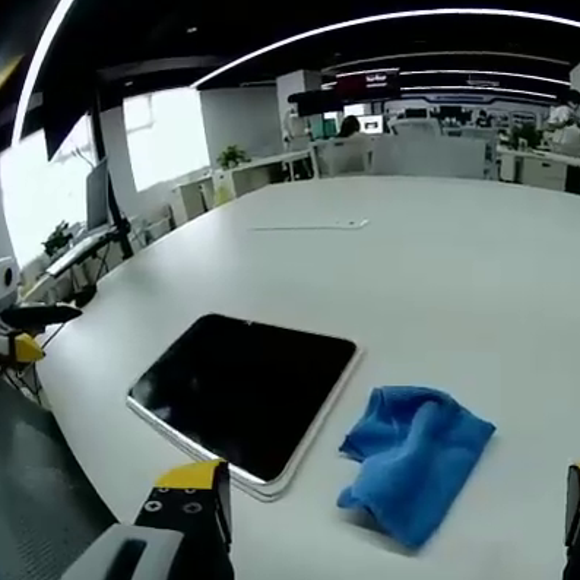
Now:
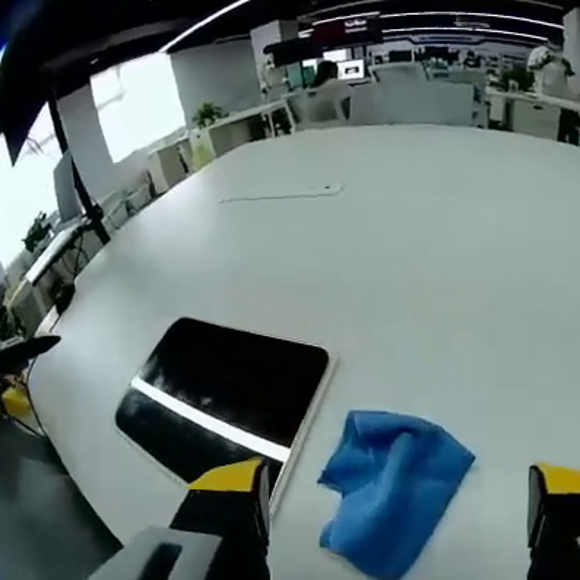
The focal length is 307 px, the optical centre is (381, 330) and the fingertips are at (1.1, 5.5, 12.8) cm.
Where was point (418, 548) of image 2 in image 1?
[441, 514]
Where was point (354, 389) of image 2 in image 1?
[377, 379]
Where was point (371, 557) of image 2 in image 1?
[395, 513]
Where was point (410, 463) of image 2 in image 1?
[434, 430]
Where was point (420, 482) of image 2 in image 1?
[442, 451]
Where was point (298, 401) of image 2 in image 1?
[324, 381]
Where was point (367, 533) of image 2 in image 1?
[392, 486]
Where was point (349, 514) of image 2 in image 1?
[373, 472]
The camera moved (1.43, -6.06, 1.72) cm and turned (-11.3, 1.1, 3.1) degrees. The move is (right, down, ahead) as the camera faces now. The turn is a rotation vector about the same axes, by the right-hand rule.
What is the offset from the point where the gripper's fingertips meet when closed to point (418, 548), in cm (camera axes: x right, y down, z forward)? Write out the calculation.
Same point in image 1: (441, 514)
Lens distortion: too large to triangulate
Depth ≈ 15.3 cm
Right of the camera ≈ 2.3 cm
Down from the camera ≈ 13.5 cm
From the fingertips = (right, down, depth) − fingertips = (2.3, 13.5, 15.3) − (1.1, 5.5, 12.8) = (1.2, 8.0, 2.5) cm
Is that point where the fingertips would close? no
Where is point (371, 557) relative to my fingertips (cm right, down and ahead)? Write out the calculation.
Same point in image 1: (395, 513)
Lens distortion: too large to triangulate
Depth ≈ 13.9 cm
Right of the camera ≈ -0.6 cm
Down from the camera ≈ 12.9 cm
From the fingertips = (right, down, depth) − fingertips = (-0.6, 12.9, 13.9) − (1.1, 5.5, 12.8) = (-1.7, 7.4, 1.1) cm
Is that point where the fingertips would close? no
